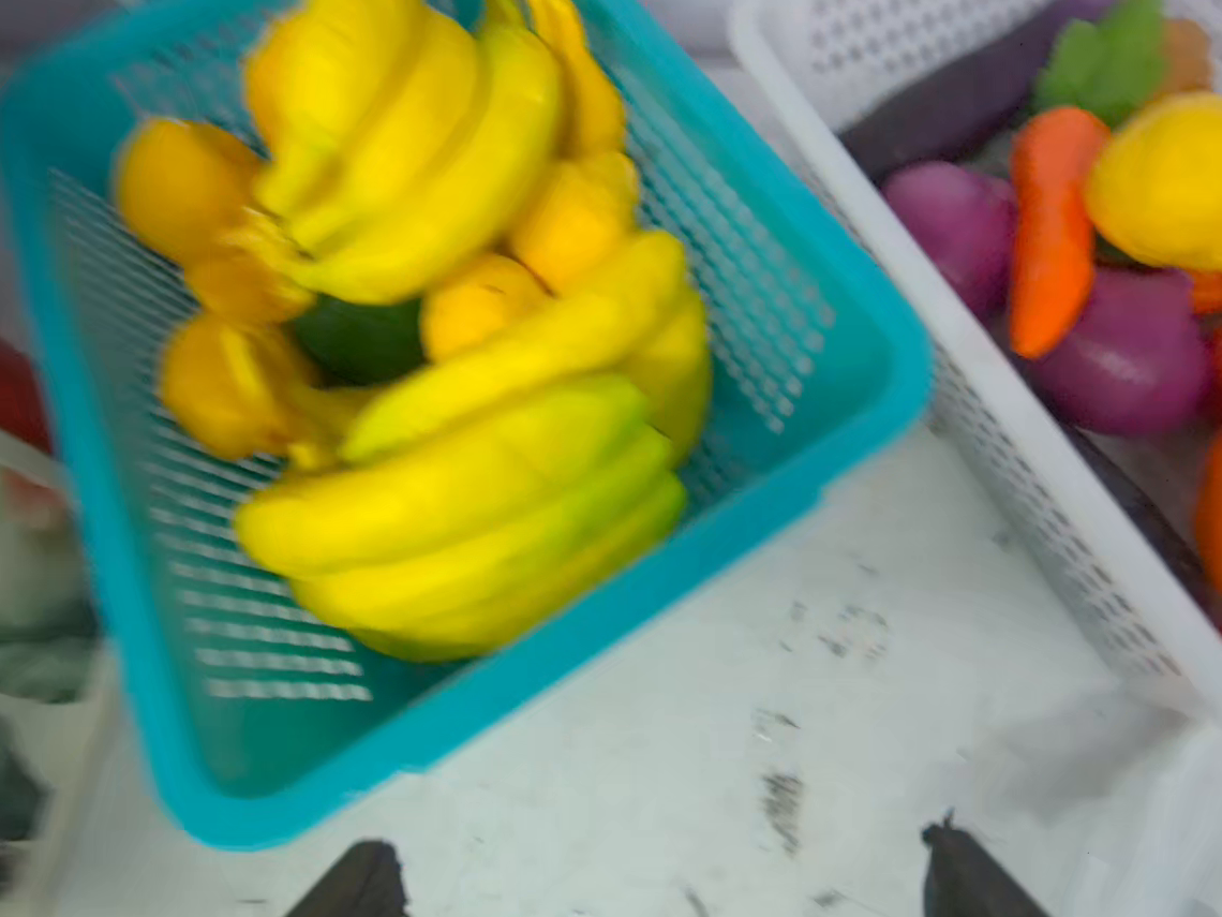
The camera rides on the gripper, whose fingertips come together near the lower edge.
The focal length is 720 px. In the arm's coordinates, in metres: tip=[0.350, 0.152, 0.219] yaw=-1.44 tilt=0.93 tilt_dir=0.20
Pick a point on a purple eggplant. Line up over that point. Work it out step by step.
Purple eggplant: pixel (972, 95)
Spot straight below the gripper: (695, 852)
Offset right in the image ≈ 0.148 m
Offset up in the image ≈ 0.303 m
Image right, in the arm's axes = (cos(yaw), sin(yaw)) = (cos(-1.44), sin(-1.44)) = (0.130, -0.991)
Image up, in the arm's axes = (-sin(yaw), cos(yaw)) = (0.991, 0.130)
Move = offset right × image right + offset up × image up = 0.148 × (0.130, -0.991) + 0.303 × (0.991, 0.130) = (0.320, -0.107) m
New position = tip + move = (0.350, 0.152) + (0.320, -0.107) = (0.670, 0.045) m
Length of the move = √(0.320² + (-0.107)²) = 0.337 m
Lined up before the move (within 0.02 m)? 0.337 ≥ 0.02, so no
